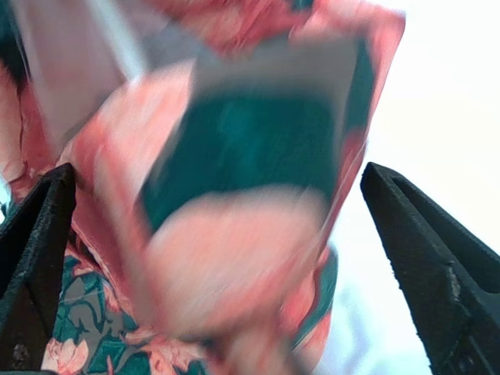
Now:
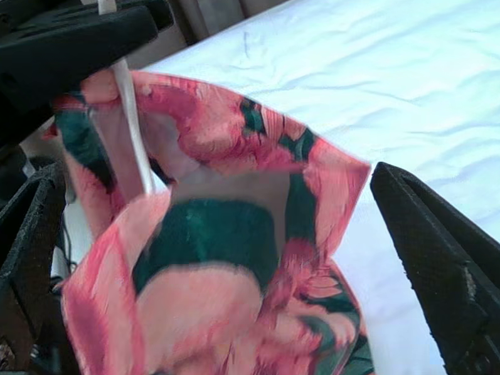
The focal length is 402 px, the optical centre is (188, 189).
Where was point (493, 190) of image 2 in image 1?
[430, 88]
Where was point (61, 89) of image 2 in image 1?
out of view
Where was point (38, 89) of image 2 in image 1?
out of view
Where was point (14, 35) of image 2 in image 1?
out of view
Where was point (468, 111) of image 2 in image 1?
[409, 9]
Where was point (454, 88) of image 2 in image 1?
out of view
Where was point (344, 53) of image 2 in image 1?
out of view
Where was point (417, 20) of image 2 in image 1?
out of view
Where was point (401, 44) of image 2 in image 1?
out of view
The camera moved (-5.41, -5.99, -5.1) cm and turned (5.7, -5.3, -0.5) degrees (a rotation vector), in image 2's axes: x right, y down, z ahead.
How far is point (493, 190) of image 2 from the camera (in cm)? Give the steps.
Match in image 1: (430, 88)
Lens distortion: too large to triangulate
Estimated depth ≈ 42.0 cm
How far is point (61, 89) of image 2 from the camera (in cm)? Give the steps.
Match in image 1: out of view, so can't triangulate
Estimated depth ≈ 15.9 cm
